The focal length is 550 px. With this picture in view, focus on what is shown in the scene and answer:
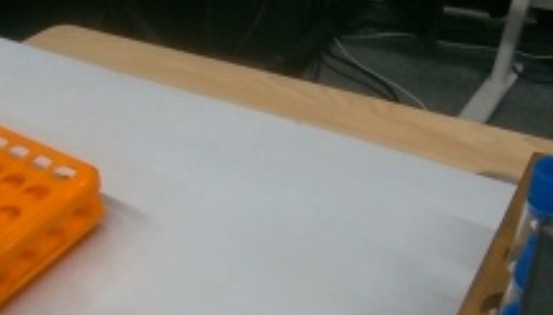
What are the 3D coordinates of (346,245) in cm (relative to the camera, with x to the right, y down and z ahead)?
(4.2, 5.4, 34.7)

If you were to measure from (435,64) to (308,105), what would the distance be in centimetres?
148.1

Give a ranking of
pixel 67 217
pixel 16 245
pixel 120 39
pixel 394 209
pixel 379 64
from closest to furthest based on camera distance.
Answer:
pixel 16 245 < pixel 67 217 < pixel 394 209 < pixel 120 39 < pixel 379 64

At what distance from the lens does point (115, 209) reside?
37.1 centimetres

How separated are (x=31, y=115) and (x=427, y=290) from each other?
14.15 inches

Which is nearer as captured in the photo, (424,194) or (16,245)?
(16,245)

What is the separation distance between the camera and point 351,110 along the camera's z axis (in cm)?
51.3

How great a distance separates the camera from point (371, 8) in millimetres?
2238

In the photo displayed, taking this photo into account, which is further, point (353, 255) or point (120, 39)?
point (120, 39)

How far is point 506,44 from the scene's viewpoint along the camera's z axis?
1.662 m

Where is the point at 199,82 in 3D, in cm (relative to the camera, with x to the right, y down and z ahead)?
(-7.9, -7.5, 56.1)

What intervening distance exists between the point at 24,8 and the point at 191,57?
1041 millimetres

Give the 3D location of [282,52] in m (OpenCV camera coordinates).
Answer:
(0.012, -0.319, 1.747)

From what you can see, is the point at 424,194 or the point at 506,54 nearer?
the point at 424,194

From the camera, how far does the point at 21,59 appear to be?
56.8 cm

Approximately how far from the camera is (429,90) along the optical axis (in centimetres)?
177.8

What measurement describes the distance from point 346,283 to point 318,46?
167.0 cm

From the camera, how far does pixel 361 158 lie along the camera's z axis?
1.374 ft

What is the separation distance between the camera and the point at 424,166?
41.1 centimetres

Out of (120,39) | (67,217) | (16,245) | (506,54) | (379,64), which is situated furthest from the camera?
(379,64)

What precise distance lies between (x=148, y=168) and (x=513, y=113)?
1447 millimetres

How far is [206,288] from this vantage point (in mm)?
315
